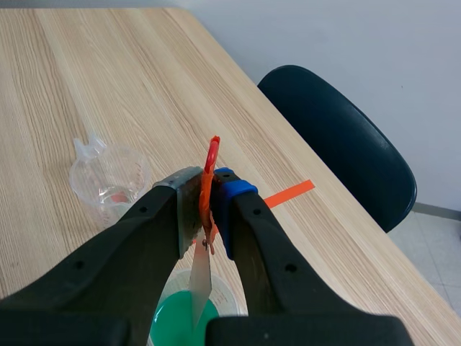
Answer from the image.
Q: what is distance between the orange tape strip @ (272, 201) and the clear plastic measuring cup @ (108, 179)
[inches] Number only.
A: 10.7
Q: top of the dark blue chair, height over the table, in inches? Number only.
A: 2.8
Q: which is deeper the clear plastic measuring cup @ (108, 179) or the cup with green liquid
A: clear plastic measuring cup
